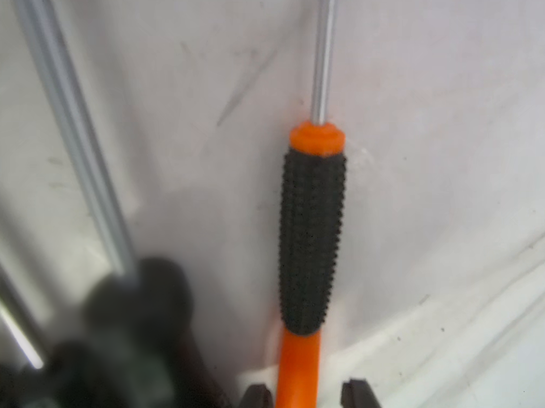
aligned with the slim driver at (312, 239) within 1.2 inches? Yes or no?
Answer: no
